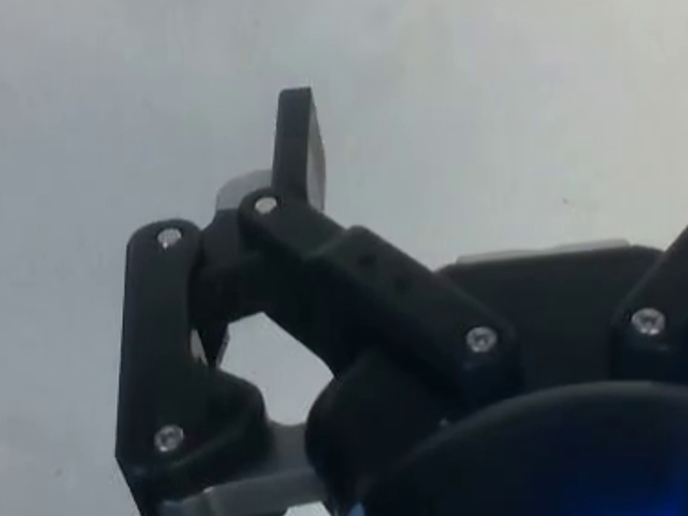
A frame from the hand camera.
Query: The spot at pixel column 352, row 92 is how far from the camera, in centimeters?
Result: I'd say 55.3 cm.
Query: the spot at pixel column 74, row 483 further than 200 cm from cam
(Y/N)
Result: N.
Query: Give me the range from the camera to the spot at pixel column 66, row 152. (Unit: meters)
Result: I'd estimate 0.584 m.
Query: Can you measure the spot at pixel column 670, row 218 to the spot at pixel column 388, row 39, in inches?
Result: Roughly 7.3 in in a straight line.
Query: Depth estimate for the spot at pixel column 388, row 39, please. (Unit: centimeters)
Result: Its depth is about 53.3 cm.
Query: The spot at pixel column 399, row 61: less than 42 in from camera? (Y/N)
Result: Y.
